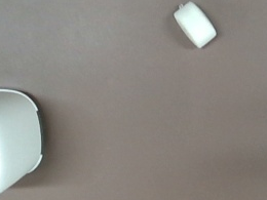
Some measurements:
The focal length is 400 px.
Q1. how long the bun near column 195, row 24 is?
A) 4.4 cm
B) 6.7 cm
C) 10.1 cm
A1. B

Q2. What width must the gripper clear to close on the bun near column 195, row 24?
A) 14.4 cm
B) 7.4 cm
C) 3.8 cm
D) 2.0 cm
A2. C

Q3. Camera distance of the bun near column 195, row 24?
A) 55.4 cm
B) 11.8 cm
C) 25.6 cm
A3. A

